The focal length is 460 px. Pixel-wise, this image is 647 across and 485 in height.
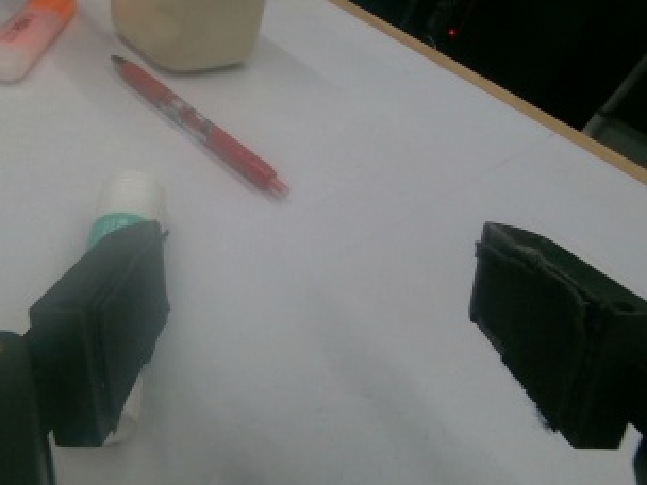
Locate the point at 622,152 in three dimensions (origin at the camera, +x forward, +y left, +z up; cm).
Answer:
(150.6, -91.9, 28.0)

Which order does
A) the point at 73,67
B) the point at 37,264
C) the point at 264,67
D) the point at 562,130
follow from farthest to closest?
the point at 562,130
the point at 264,67
the point at 73,67
the point at 37,264

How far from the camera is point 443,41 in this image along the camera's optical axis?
1.913m

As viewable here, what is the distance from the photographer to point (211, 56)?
288 millimetres

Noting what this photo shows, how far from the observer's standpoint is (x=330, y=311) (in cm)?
18.6

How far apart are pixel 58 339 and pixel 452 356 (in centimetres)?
15.9

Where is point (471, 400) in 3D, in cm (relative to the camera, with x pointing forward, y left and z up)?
(17.7, -5.4, -5.9)

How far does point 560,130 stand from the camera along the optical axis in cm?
46.1

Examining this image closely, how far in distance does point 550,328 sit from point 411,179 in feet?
0.673

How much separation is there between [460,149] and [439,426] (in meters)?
0.215

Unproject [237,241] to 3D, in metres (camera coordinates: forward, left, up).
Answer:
(0.198, 0.038, 0.000)

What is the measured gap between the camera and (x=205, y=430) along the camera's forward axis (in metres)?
0.137

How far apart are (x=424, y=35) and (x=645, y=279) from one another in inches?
71.16

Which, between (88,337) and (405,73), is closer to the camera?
(88,337)

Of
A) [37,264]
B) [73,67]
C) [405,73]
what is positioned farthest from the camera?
[405,73]

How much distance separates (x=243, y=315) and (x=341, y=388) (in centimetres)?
4.4

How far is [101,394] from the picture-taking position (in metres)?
0.066

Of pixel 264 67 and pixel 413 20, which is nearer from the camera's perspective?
pixel 264 67

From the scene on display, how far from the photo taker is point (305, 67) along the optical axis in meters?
0.355

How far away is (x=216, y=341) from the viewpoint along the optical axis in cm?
16.0

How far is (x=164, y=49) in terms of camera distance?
27.2 centimetres

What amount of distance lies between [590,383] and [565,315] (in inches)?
0.41

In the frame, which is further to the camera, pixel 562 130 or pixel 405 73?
pixel 562 130
